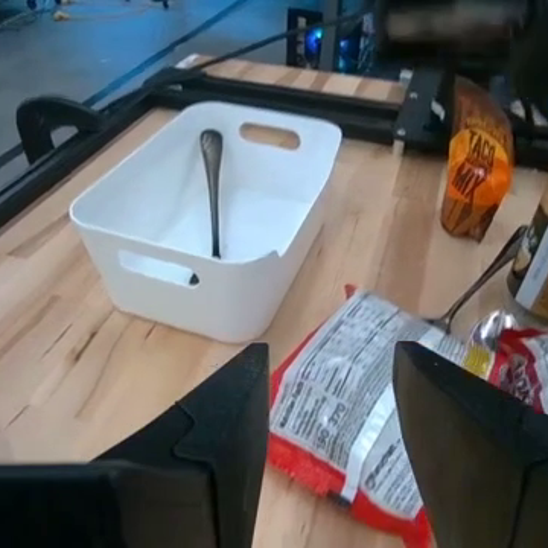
Operator: To get the white bin located at x=140, y=213 out of the picture by the shortest sideways route, do I slide it right or left?
Robot: Left
Operator: Would a gripper entering from the left border of the photo reach the white bin located at x=140, y=213 sooner than one entering from the right border?
Robot: Yes
